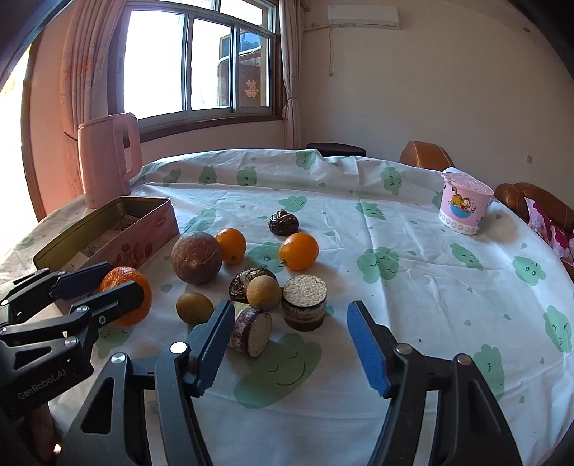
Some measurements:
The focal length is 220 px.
Q: Compute the depth of point [110, 275] in camera coordinates. I need it in millimetres.
A: 120 millimeters
Q: I want to know how far point [255, 219] is from point [294, 330]. I need it in millimetres.
A: 186 millimeters
Q: Depth of point [403, 155] from the viewer? I need it in millimetres.
A: 1538 millimeters
Q: I need to know which of point [294, 330] and point [224, 113] is farther from the camera.
A: point [224, 113]
Q: please estimate depth for point [314, 124]
I need it in millimetres.
A: 2284 millimeters
Q: Give me the range from the camera to point [255, 219]. I need it in millimetres.
A: 304 millimeters
Q: Depth of point [140, 309] from the viewer? I need it in millimetres.
A: 123 millimeters
